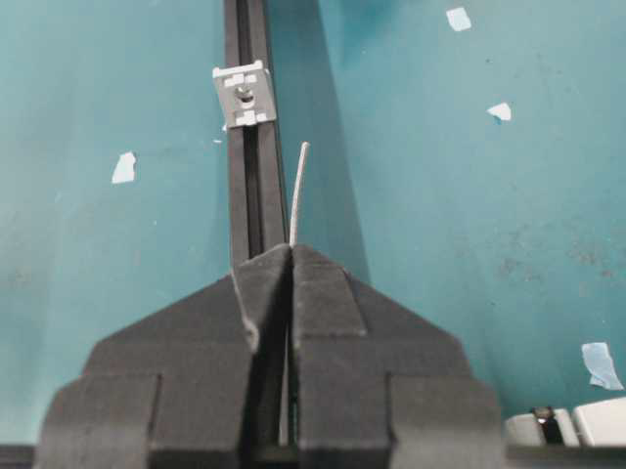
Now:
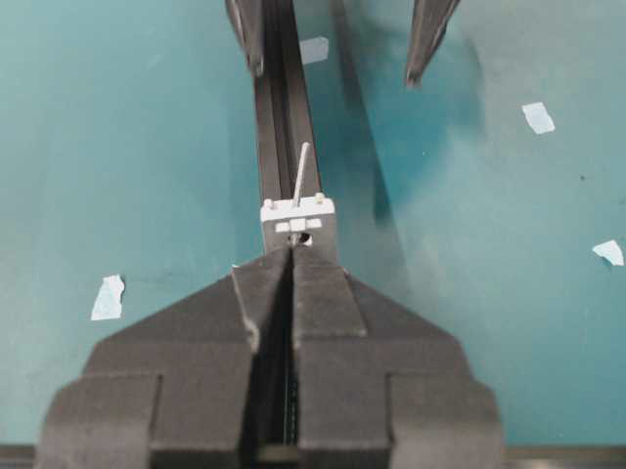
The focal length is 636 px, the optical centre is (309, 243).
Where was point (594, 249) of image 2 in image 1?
[488, 111]
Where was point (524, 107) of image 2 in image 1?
[448, 12]
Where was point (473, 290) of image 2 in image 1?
[393, 144]
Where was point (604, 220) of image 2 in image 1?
[501, 89]
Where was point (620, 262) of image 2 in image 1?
[508, 118]
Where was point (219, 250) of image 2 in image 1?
[204, 130]
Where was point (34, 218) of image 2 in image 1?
[66, 118]
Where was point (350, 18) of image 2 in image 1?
out of view
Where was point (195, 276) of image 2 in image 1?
[185, 148]
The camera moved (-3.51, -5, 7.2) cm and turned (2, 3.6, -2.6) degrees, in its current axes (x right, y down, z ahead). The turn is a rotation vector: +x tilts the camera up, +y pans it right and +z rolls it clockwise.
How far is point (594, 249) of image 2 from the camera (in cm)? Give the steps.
Same point in image 1: (488, 111)
Lens distortion: small
With the camera's turn undone = (488, 111) rotated by (-2, -3.6, 2.6) degrees = (450, 143)
Disparity in x = 450 - 594 = -144 px
Pixels from centre = 450 - 309 = 141 px
Depth = (focal length * move right - pixels from centre * move ahead) / disparity = (636 * (-3.51) - 141 * 7.2) / (-144) = (-2232.36 - 1015.2) / (-144) = -3247.56 / (-144) = 22.6 cm
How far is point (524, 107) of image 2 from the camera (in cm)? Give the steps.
Same point in image 1: (448, 12)
Lens distortion: small
With the camera's turn undone = (448, 12) rotated by (-2, -3.6, 2.6) degrees = (415, 45)
Disparity in x = 415 - 524 = -109 px
Pixels from centre = 415 - 309 = 106 px
Depth = (focal length * move right - pixels from centre * move ahead) / disparity = (636 * (-3.51) - 106 * 7.2) / (-109) = (-2232.36 - 763.2) / (-109) = -2995.56 / (-109) = 27.5 cm
